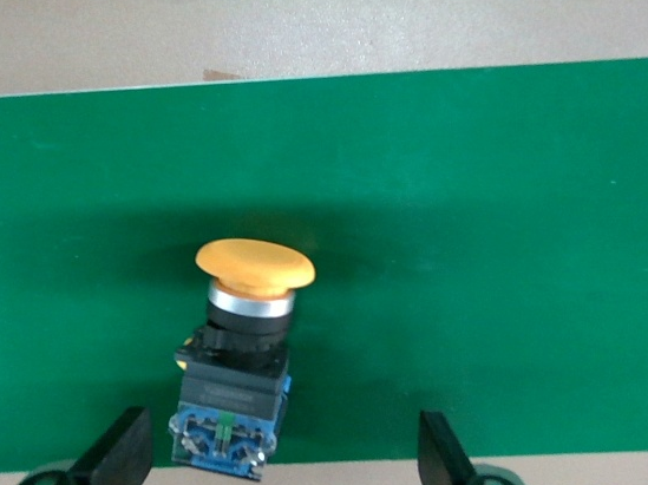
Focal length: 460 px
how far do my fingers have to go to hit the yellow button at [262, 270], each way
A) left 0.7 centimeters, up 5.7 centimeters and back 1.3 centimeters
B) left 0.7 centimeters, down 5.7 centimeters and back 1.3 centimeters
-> A) left 0.7 centimeters, up 5.7 centimeters and back 1.3 centimeters
